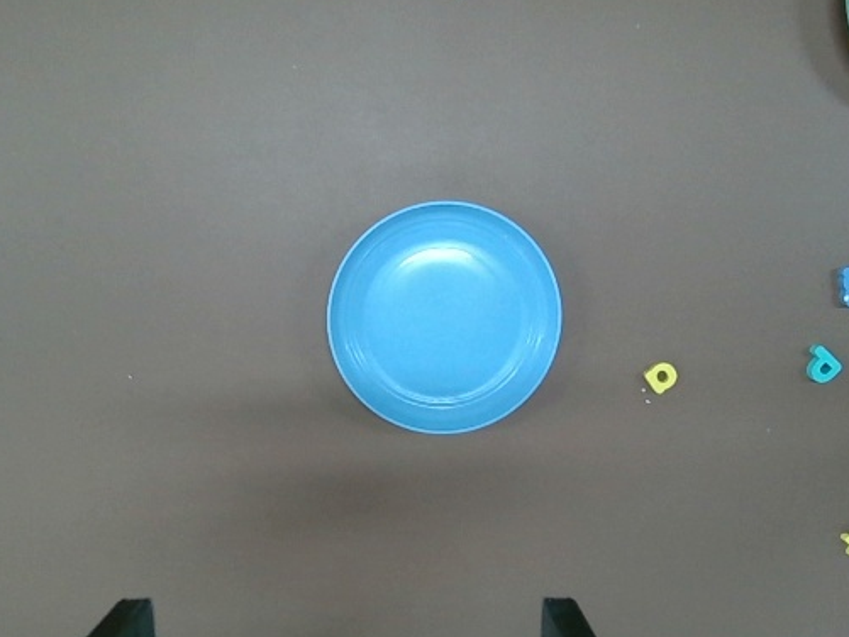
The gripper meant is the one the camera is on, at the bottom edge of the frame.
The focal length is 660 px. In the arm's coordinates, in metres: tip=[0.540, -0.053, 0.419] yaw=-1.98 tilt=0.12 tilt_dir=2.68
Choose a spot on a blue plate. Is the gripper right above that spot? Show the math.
Blue plate: pixel (444, 314)
Going straight down, the gripper lands at: (382, 339)
Offset right in the picture ≈ 0.055 m
Offset up in the picture ≈ 0.019 m
Picture right, in the arm's axes = (cos(yaw), sin(yaw)) = (cos(-1.98), sin(-1.98)) = (-0.398, -0.917)
Picture up, in the arm's axes = (-sin(yaw), cos(yaw)) = (0.917, -0.398)
Move = offset right × picture right + offset up × picture up = 0.055 × (-0.398, -0.917) + 0.019 × (0.917, -0.398) = (-0.004, -0.058) m
New position = tip + move = (0.540, -0.053) + (-0.004, -0.058) = (0.536, -0.111) m
Length of the move = √((-0.004)² + (-0.058)²) = 0.058 m
Lined up (within 0.02 m)? 0.058 ≥ 0.02, so no
